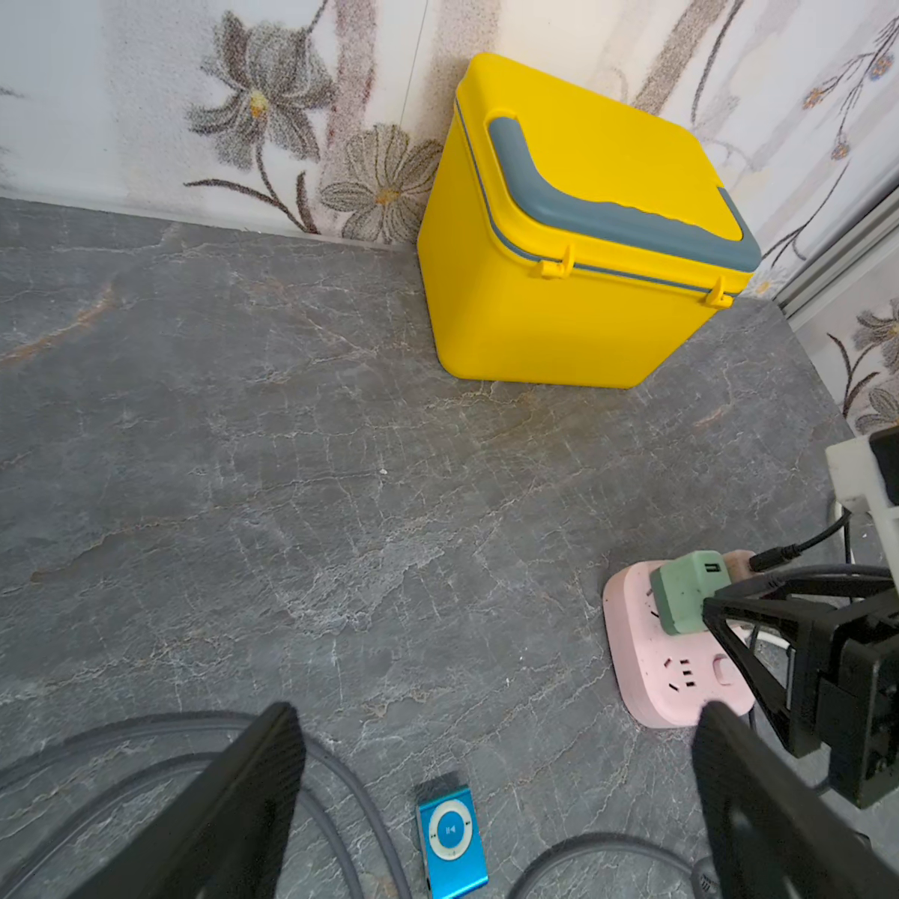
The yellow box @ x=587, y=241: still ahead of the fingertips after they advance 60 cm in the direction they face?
No.

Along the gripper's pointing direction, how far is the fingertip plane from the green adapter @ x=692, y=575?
18.4 cm.

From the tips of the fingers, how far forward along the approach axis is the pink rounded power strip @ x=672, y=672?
16.3 cm.

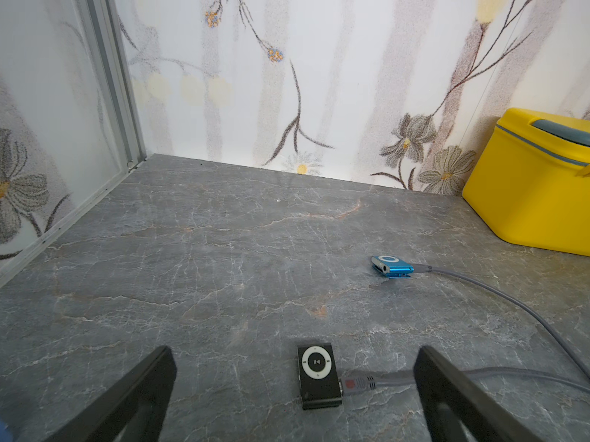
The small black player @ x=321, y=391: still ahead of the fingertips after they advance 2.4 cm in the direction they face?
Yes.

